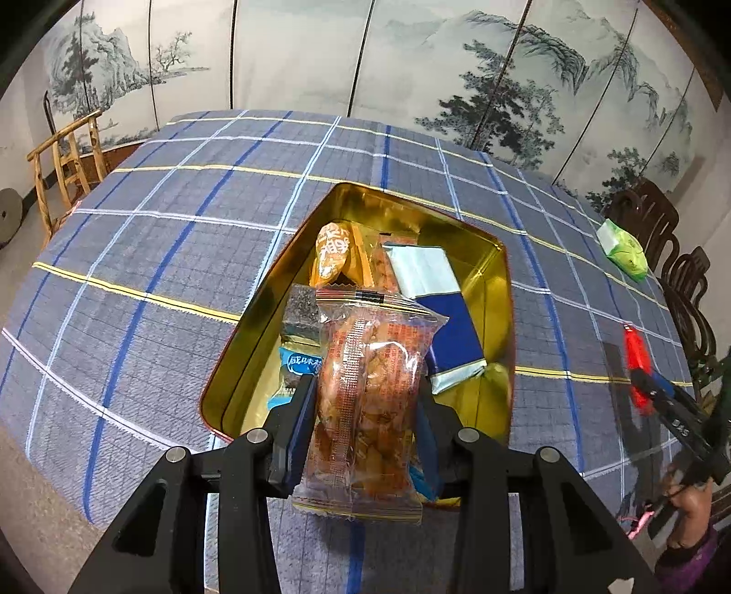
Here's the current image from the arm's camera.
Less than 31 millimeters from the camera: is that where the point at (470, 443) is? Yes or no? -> No
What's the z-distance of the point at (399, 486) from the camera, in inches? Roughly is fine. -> Depth: 4 inches.
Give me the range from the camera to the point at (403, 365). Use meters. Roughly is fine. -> Its depth is about 0.11 meters.
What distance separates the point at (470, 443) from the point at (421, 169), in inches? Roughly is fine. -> Just about 17 inches.
